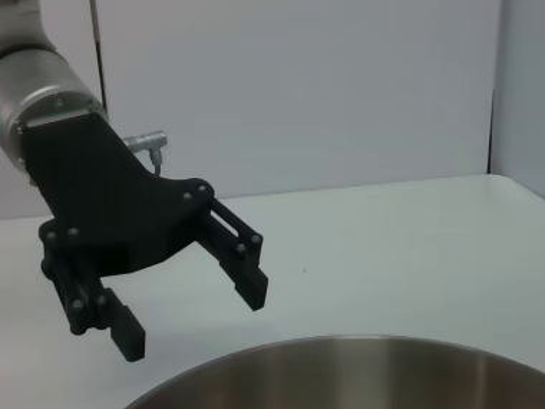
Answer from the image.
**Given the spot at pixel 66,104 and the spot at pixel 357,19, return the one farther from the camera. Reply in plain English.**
I think the spot at pixel 357,19.

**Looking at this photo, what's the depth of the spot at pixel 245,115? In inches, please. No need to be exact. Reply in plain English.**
35 in.

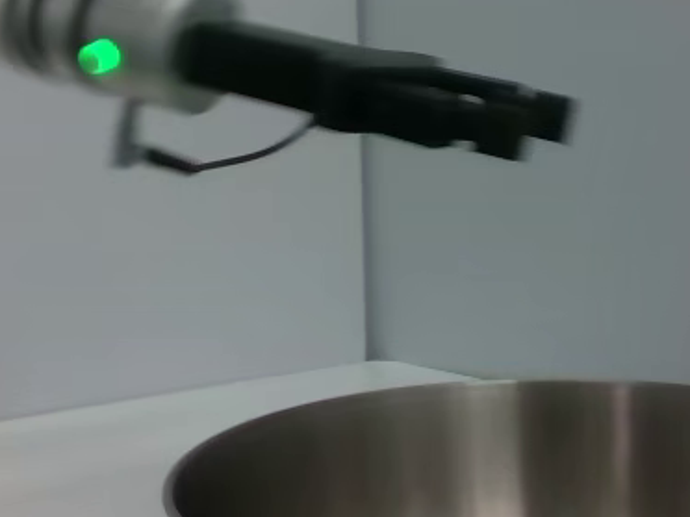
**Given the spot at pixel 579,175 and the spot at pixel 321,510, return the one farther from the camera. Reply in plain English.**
I think the spot at pixel 579,175.

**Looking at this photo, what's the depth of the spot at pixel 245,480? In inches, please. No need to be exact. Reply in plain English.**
15 in.

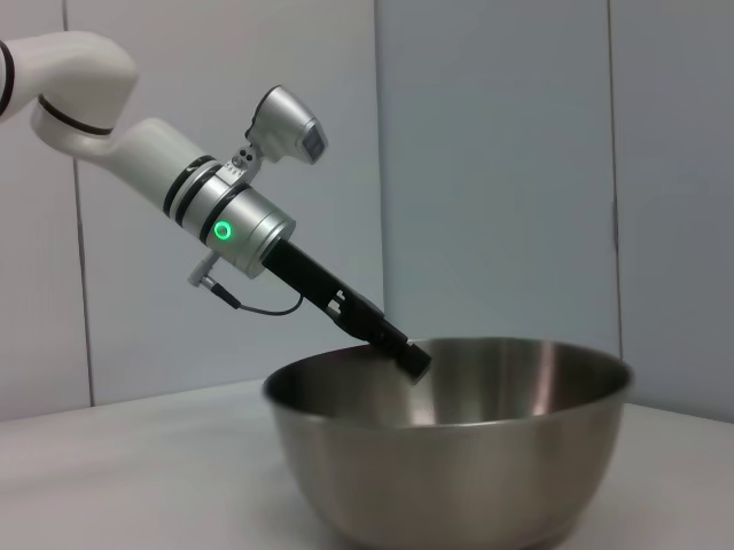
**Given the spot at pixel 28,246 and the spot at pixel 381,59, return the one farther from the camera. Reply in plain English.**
I think the spot at pixel 381,59.

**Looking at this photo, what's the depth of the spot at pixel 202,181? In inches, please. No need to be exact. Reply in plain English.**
19 in.

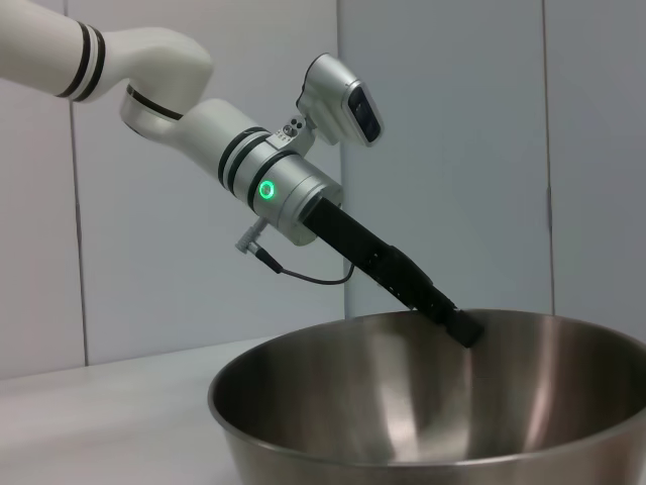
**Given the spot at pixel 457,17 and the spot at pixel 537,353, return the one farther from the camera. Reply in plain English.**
I think the spot at pixel 457,17.

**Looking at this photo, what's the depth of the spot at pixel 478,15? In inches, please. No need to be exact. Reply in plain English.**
30 in.

